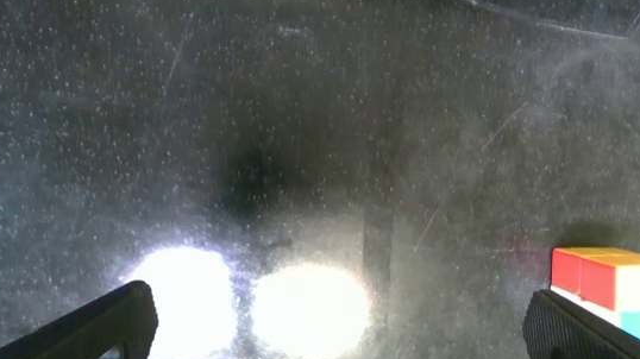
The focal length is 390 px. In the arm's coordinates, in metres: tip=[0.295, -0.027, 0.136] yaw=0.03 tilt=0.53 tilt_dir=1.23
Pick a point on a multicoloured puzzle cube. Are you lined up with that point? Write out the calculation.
Multicoloured puzzle cube: at (629, 285)
Where the gripper would land: (296, 224)
Offset right in the picture ≈ 0.182 m
Offset up in the picture ≈ -0.028 m
Picture right, in the arm's axes = (cos(yaw), sin(yaw)) = (cos(0.03), sin(0.03)) = (1.000, 0.030)
Picture up, in the arm's axes = (-sin(yaw), cos(yaw)) = (-0.030, 1.000)
Move = offset right * picture right + offset up * picture up = 0.182 * (1.000, 0.030) + (-0.028) * (-0.030, 1.000) = (0.183, -0.023) m
New position = tip + move = (0.295, -0.027) + (0.183, -0.023) = (0.478, -0.050) m
Length of the move = sqrt(0.183^2 + (-0.023)^2) = 0.184 m
Lined up (within 0.02 m)? 0.184 >= 0.02, so no
